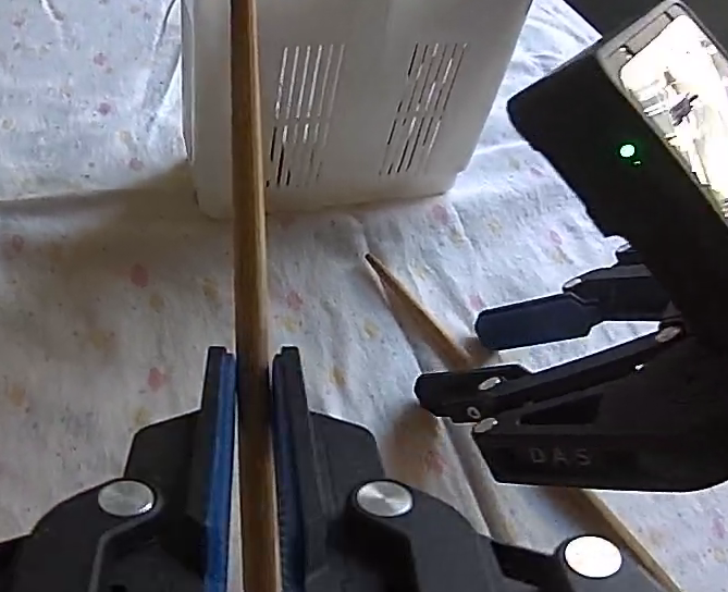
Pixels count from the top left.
Find the distance between the white utensil caddy at (x=365, y=49) and the camera. Tell me briefly.
Answer: The camera is separated from the white utensil caddy at (x=365, y=49) by 9.5 inches.
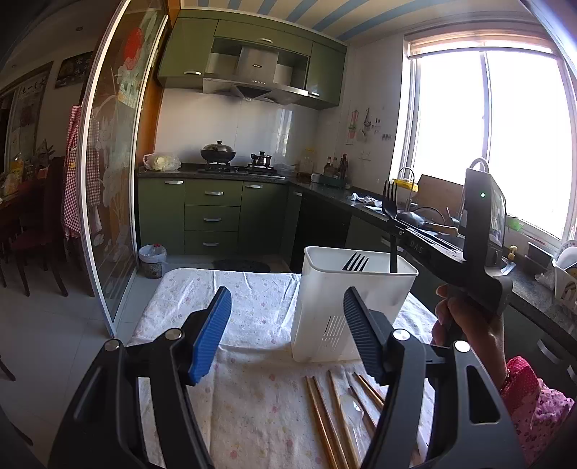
Find the distance between the point at (x=122, y=272) and the camera. Tell me briefly.
Answer: The camera is separated from the point at (x=122, y=272) by 47.1 inches.
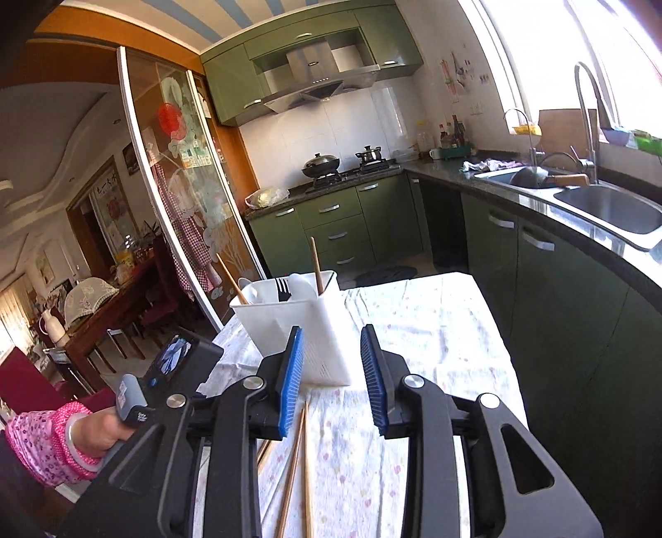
Find the distance between the point at (x=442, y=222) and the camera. Tell me briefly.
Answer: The camera is separated from the point at (x=442, y=222) by 50.6 inches.
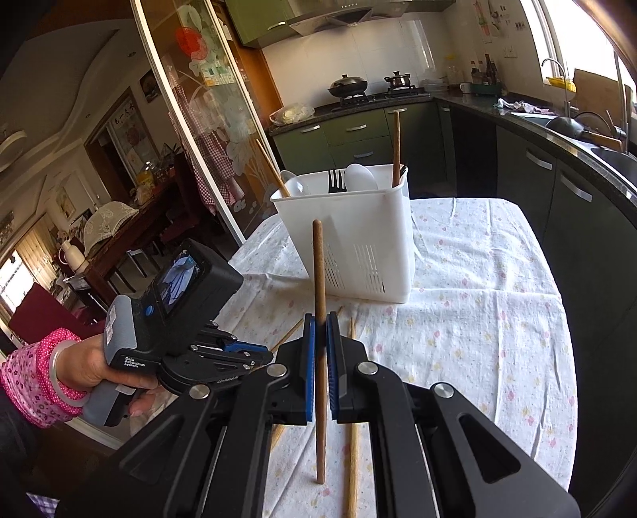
Find the distance between the caddy at (x=358, y=223) and the camera. Tell me briefly.
Answer: The camera is separated from the caddy at (x=358, y=223) by 9.1 inches.
